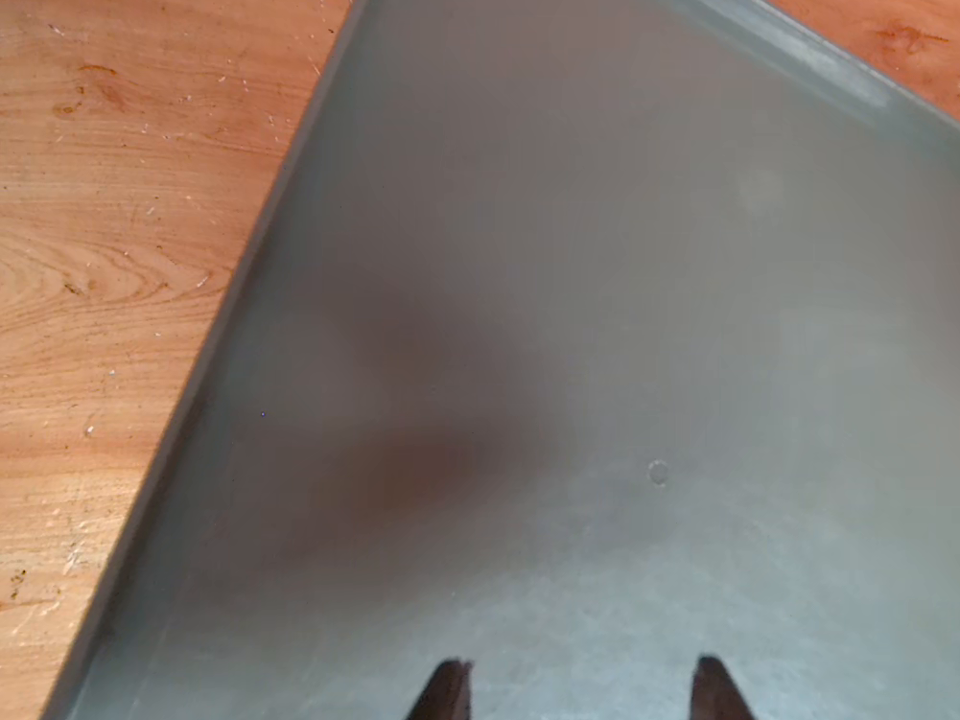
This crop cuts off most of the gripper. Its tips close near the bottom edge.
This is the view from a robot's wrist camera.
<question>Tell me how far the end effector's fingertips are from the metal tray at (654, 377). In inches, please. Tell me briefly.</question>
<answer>2.4 inches from the fingertips.</answer>
